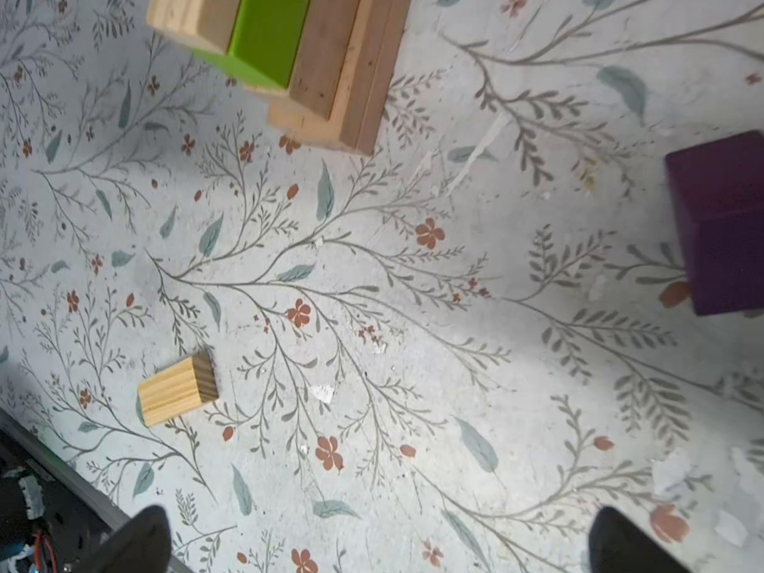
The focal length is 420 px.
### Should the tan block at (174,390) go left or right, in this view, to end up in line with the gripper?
Right

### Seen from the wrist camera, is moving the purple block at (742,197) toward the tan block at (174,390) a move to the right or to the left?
Left

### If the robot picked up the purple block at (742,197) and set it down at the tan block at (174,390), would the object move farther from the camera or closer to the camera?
Farther

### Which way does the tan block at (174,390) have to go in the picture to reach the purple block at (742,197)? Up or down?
Up

